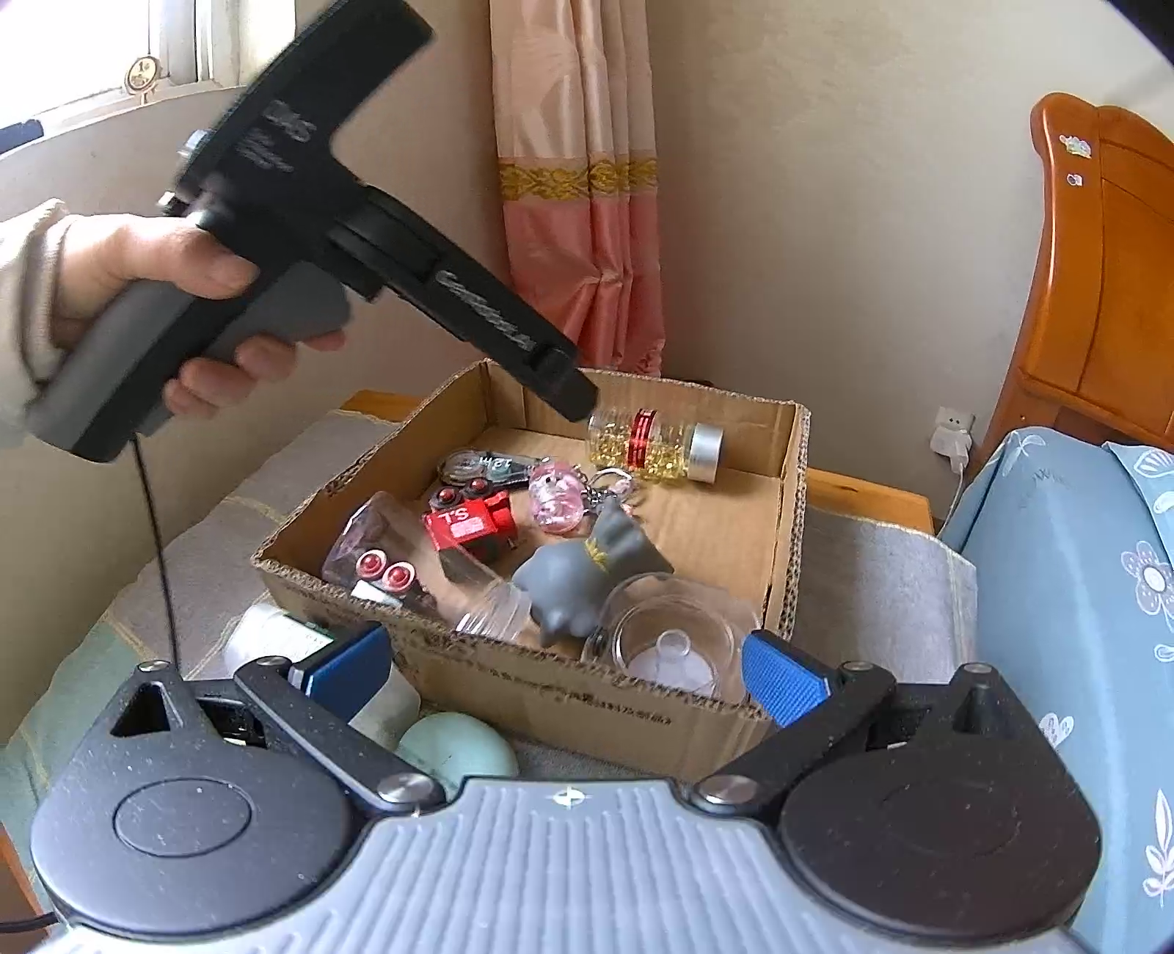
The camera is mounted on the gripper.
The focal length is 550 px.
The cardboard box lies at roughly 34.1 centimetres from the camera.
The camera sees the bottle seen at (642, 442) at a depth of 36.3 centimetres.
The width across the bottle seen at (642, 442) works out to 4.9 centimetres.
From one end to the other, the bottle seen at (642, 442) is roughly 9.1 centimetres.
